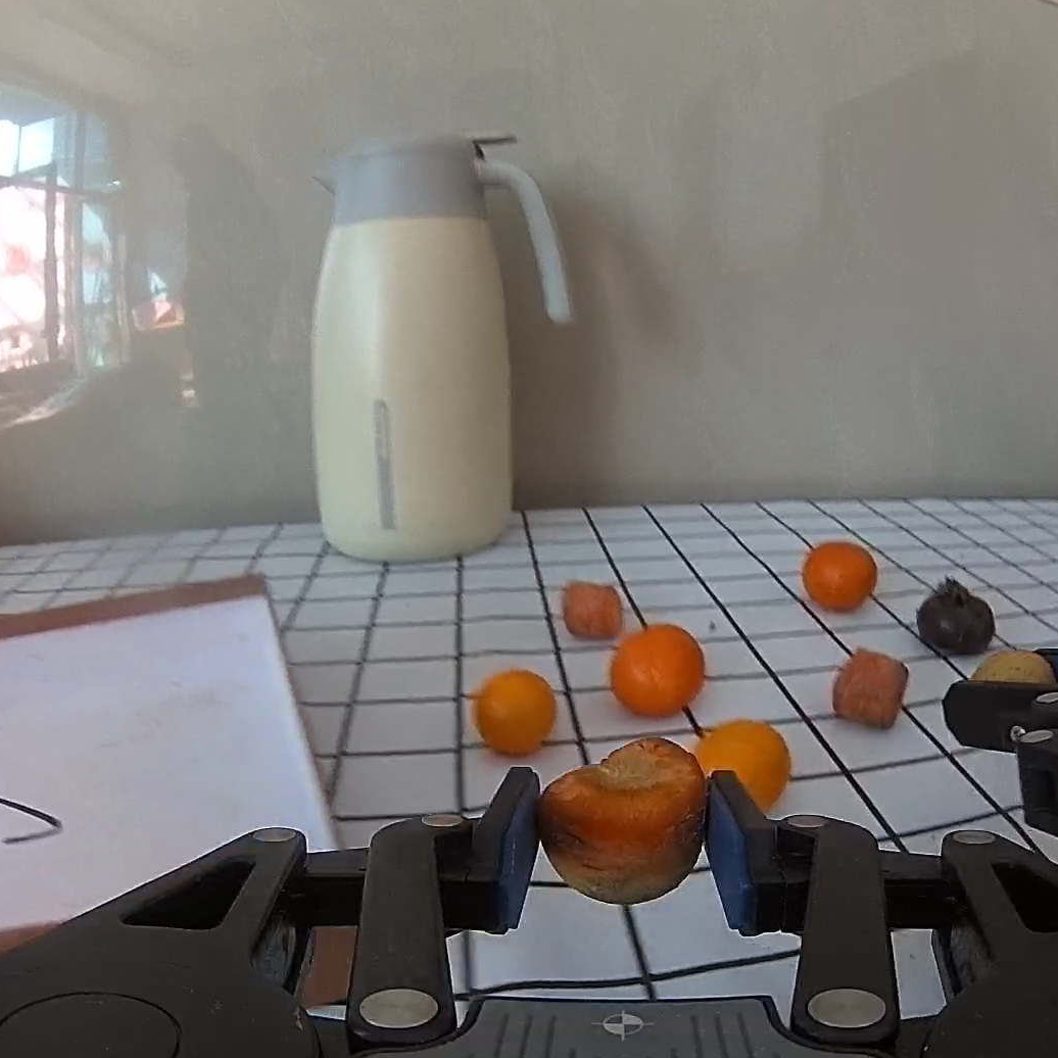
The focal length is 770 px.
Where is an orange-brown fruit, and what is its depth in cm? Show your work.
Location: (621, 823)
Endpoints: (551, 864), (706, 790)
Size in pixels = √((706 - 551)² + (864 - 790)²) = 172 px
Actual size ≈ 3.2 cm
Depth = focal length × actual size / size in pixels = 770 × 3.2 / 172 = 14.3 cm
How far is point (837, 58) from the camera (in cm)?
53.0
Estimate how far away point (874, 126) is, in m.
0.560
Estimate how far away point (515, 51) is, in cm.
49.1
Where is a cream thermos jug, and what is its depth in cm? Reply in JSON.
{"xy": [411, 348], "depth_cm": 43.5}
